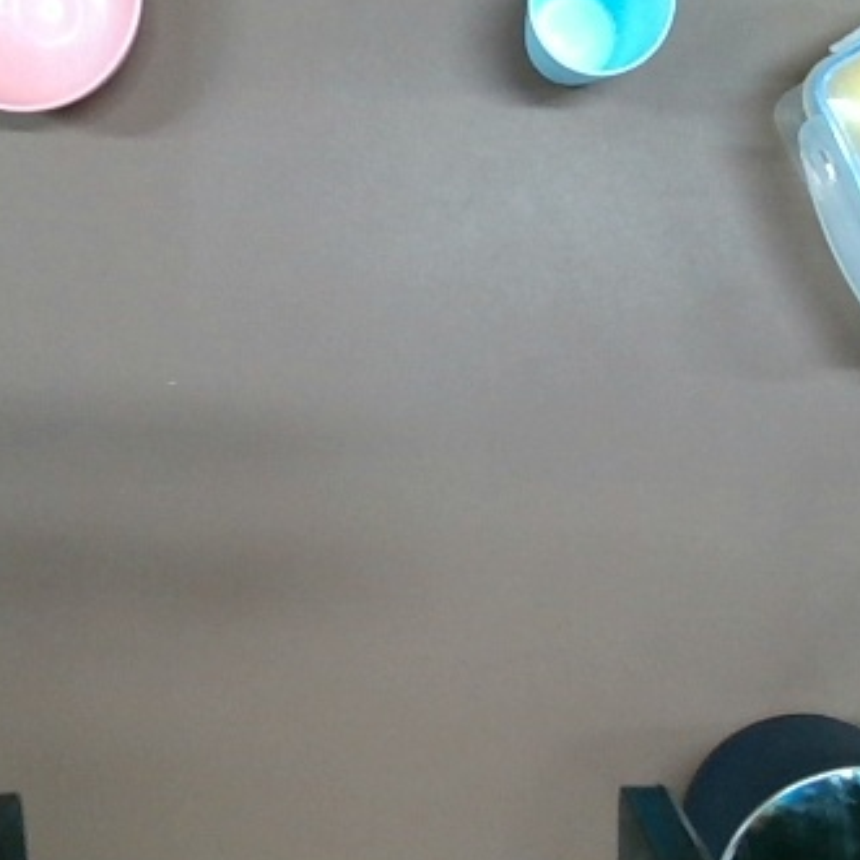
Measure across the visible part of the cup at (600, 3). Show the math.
Real span ≈ 8.2 cm
Edges: (528, 3), (674, 3)
Apparent span = 674 − 528 = 146 px
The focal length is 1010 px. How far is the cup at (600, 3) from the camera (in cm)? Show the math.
Depth = focal length × real span ÷ apparent span = 1010 × 8.2 ÷ 146 = 56.7 cm
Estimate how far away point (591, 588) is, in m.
0.65
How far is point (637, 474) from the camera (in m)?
0.64
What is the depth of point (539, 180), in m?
0.61
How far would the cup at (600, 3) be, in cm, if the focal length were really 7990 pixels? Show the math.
Depth = focal length × real span ÷ apparent span = 7990 × 8.2 ÷ 146 = 448.8 cm
